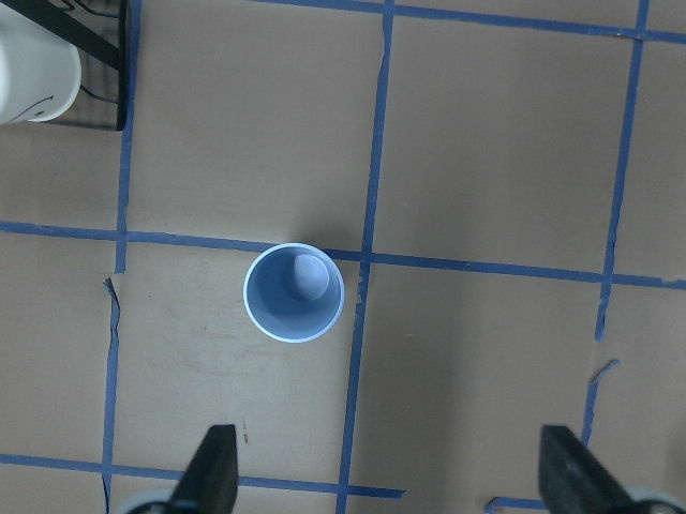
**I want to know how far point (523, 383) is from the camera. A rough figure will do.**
20 in.

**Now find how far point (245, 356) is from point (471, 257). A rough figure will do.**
10 in.

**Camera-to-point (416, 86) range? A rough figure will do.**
19 in.

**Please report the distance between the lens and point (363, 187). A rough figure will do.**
19 in.

